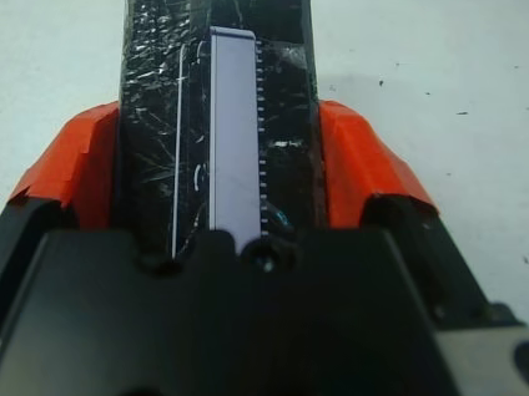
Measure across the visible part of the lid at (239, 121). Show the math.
Physical span ≈ 5.8 cm
Endpoints: (120, 123), (318, 121)
Apparent span = √((318 - 120)² + (123 - 121)²) = 198 px
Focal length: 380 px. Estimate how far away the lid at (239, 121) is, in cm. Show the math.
Distance = focal length × physical span / apparent span = 380 × 5.8 / 198 = 11.1 cm
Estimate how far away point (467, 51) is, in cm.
16.2
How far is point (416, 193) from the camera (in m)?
0.08
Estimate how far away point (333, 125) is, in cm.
10.1
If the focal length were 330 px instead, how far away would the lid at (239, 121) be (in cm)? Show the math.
Distance = focal length × physical span / apparent span = 330 × 5.8 / 198 = 9.7 cm
